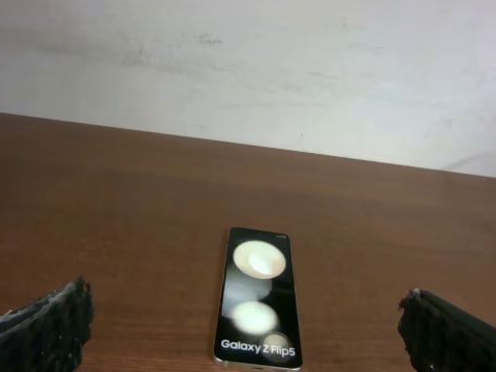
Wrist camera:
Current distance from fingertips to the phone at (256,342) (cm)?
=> About 20.2cm
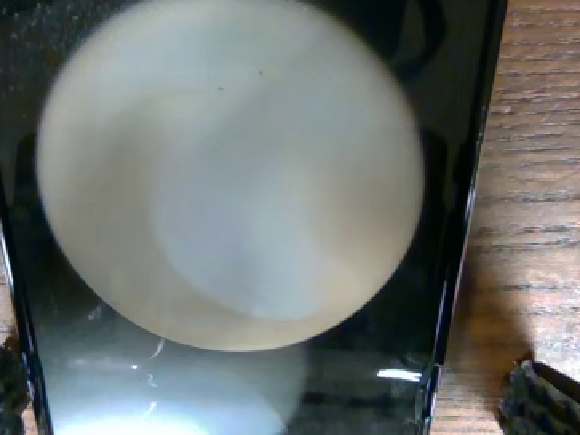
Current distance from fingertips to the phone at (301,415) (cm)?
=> About 1.0cm
